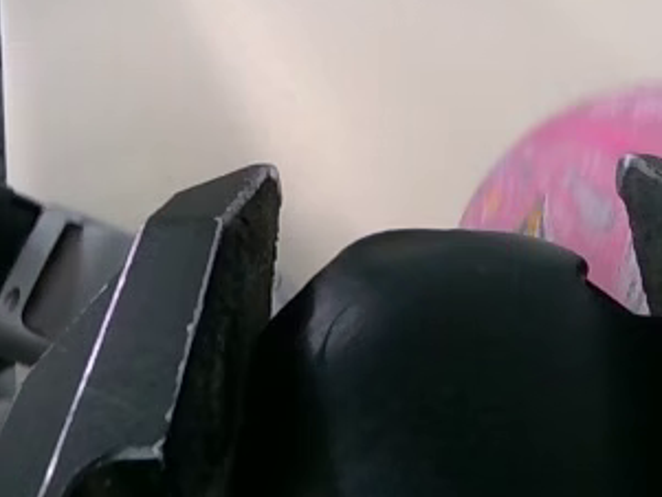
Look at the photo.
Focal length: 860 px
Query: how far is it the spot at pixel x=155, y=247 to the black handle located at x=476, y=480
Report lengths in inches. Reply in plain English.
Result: The real-world distance between the spot at pixel x=155, y=247 and the black handle located at x=476, y=480 is approximately 1.3 in.
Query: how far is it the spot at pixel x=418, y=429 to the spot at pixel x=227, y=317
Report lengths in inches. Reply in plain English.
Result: The real-world distance between the spot at pixel x=418, y=429 and the spot at pixel x=227, y=317 is approximately 0.7 in.
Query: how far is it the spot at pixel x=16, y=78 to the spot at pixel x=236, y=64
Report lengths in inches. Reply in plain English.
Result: The real-world distance between the spot at pixel x=16, y=78 and the spot at pixel x=236, y=64 is approximately 6.0 in.
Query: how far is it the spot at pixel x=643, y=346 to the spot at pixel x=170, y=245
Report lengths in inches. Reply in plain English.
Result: The real-world distance between the spot at pixel x=643, y=346 and the spot at pixel x=170, y=245 is approximately 1.7 in.
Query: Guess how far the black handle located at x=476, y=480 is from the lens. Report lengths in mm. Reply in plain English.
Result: The camera is separated from the black handle located at x=476, y=480 by 67 mm.
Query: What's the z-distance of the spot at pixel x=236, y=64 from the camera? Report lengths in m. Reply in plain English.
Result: In this image, the depth of the spot at pixel x=236, y=64 is roughly 0.575 m.
